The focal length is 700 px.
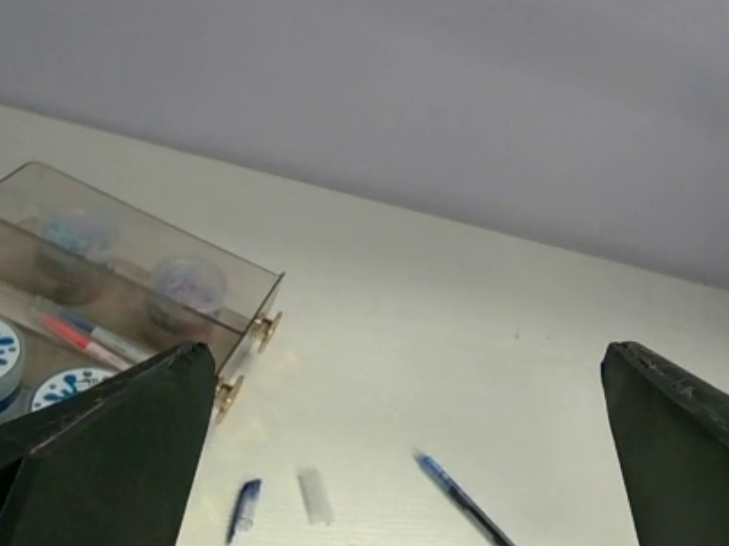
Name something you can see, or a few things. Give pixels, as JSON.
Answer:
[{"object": "pink pen", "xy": [82, 340]}]

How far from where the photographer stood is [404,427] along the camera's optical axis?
0.598 meters

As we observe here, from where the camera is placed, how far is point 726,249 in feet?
3.223

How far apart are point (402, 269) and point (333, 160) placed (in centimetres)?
15.8

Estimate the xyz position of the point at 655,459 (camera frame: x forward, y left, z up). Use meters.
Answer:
(0.111, -0.048, -0.031)

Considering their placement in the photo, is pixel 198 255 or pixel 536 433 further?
pixel 536 433

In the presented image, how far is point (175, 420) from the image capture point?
131 millimetres

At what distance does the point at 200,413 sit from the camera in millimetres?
145

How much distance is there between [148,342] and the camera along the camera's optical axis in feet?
1.854

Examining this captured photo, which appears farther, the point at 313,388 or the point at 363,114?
the point at 363,114

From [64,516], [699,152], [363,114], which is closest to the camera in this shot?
[64,516]

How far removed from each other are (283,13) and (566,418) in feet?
1.615

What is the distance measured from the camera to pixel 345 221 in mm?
795

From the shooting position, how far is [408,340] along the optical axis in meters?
0.683

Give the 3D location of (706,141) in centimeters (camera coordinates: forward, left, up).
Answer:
(84.9, -43.7, 16.9)

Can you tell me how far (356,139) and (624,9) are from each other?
327 millimetres

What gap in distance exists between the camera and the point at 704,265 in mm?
998

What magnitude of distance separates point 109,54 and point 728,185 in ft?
2.538
